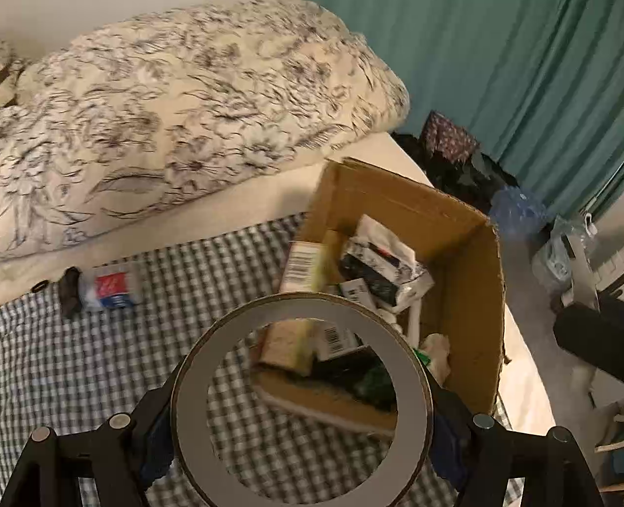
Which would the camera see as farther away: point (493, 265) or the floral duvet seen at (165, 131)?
the floral duvet seen at (165, 131)
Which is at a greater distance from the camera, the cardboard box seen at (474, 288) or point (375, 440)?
the cardboard box seen at (474, 288)
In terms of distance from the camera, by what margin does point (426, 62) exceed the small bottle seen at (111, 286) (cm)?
approx. 102 centimeters
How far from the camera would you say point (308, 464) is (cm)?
approx. 29 centimeters
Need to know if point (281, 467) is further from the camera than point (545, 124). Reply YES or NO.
NO
